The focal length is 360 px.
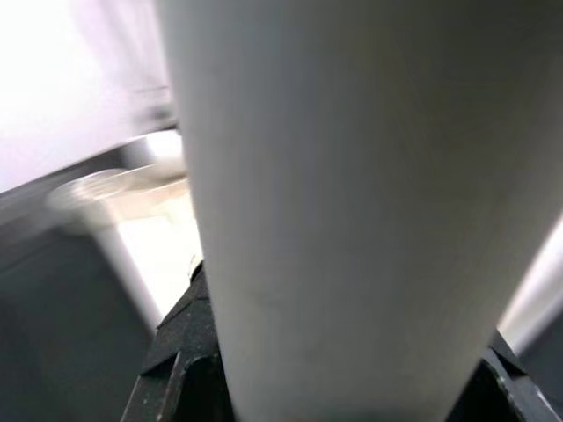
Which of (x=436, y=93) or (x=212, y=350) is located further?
(x=212, y=350)

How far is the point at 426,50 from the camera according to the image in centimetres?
3.8

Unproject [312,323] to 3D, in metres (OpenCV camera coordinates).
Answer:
(0.005, 0.018, 0.054)

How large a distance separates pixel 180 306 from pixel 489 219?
0.187 ft

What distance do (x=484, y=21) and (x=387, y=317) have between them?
0.128 feet

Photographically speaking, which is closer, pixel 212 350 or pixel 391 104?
pixel 391 104

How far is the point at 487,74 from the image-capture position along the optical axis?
38 mm

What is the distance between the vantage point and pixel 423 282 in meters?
0.049

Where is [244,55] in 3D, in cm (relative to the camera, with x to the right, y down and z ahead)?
(-0.4, -1.8, 4.1)

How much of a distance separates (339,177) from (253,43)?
0.019 metres

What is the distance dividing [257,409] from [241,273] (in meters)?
0.025

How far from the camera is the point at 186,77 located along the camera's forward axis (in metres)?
0.047

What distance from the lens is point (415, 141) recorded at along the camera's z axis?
0.041 metres

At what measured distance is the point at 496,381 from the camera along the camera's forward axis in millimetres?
61

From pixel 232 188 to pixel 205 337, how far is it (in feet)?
0.098

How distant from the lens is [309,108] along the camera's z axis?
0.042m

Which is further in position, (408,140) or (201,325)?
(201,325)

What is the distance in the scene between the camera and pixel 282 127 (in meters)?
0.043

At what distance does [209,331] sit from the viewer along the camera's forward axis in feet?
0.210

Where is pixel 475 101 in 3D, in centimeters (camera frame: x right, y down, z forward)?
(2.1, -1.2, 3.9)

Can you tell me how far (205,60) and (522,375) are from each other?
0.073 meters
